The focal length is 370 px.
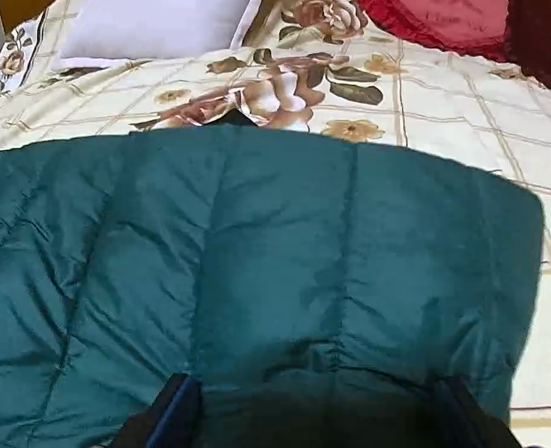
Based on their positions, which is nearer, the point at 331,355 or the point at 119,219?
the point at 331,355

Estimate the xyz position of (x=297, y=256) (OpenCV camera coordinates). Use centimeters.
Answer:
(0.7, 1.0, 11.9)

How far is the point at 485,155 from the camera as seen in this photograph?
0.28m

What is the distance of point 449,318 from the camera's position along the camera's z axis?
0.10 m

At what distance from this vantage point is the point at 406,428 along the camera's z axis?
88 millimetres

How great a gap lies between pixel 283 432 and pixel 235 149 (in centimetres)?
10.7

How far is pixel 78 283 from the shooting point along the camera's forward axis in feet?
0.39

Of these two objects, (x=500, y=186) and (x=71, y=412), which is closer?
(x=71, y=412)

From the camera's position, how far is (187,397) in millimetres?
93

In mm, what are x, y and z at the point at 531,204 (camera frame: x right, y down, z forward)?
(115, -14, 138)

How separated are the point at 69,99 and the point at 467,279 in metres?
0.56

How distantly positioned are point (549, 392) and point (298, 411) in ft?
0.42

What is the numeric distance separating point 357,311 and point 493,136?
0.965 feet

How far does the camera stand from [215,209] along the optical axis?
133 millimetres

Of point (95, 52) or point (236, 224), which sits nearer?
point (236, 224)

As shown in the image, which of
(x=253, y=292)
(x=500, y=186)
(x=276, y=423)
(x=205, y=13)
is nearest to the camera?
(x=276, y=423)

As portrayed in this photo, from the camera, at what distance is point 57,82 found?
60.5 centimetres

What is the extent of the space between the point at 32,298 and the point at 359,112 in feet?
1.03

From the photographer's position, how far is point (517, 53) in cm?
62.3

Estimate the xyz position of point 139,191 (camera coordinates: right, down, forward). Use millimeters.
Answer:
(-54, -14, 140)

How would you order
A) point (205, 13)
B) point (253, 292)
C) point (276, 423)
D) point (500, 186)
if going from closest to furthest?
point (276, 423) → point (253, 292) → point (500, 186) → point (205, 13)

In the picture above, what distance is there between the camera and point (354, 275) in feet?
0.37
